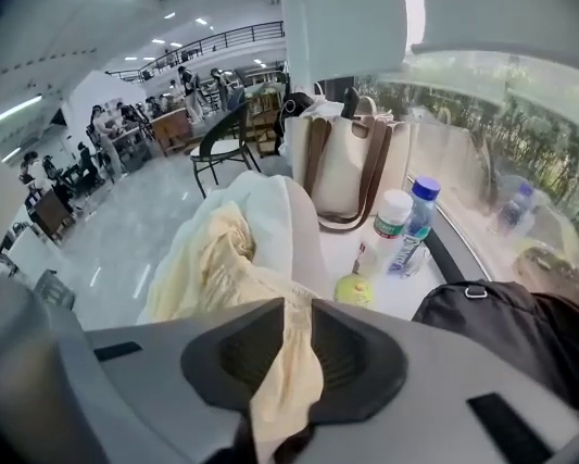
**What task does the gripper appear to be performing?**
The gripper appears to be picking up or moving a piece of cream-coloured fabric.

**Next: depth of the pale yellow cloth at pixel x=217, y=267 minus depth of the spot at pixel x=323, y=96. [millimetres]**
approx. -964 millimeters

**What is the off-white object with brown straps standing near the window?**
It is a handbag or tote bag.

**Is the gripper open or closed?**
Closed on the fabric.

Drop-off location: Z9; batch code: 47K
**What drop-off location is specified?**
The specified drop-off location is Z9.

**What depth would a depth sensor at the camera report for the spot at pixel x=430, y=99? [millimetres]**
approx. 336 millimeters

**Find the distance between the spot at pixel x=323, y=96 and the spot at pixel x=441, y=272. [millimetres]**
approx. 1570 millimeters

